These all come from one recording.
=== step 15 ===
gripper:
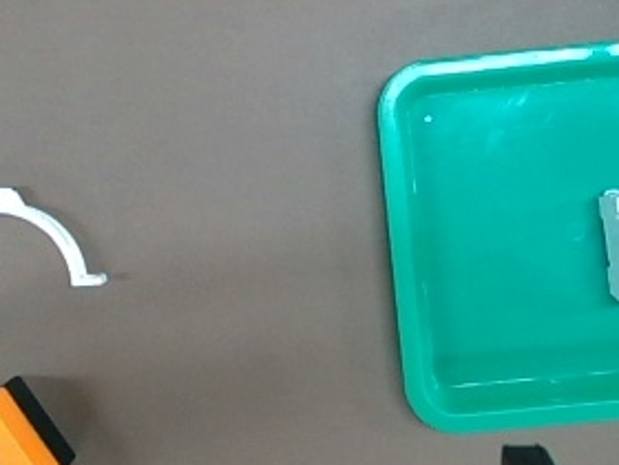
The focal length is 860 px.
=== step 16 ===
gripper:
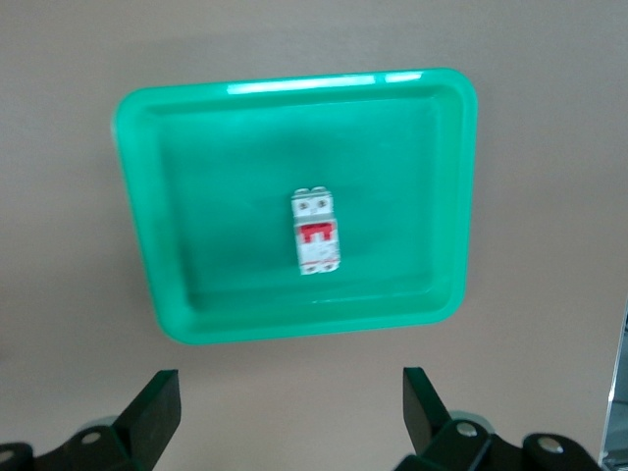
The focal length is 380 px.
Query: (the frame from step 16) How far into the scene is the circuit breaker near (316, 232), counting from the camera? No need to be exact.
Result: Approximately 0.34m
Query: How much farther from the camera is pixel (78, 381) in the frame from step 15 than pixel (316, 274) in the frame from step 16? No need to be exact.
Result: 0.23m
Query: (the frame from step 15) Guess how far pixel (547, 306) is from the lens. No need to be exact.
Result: Approximately 0.64m
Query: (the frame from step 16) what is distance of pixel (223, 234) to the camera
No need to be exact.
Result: Approximately 0.40m
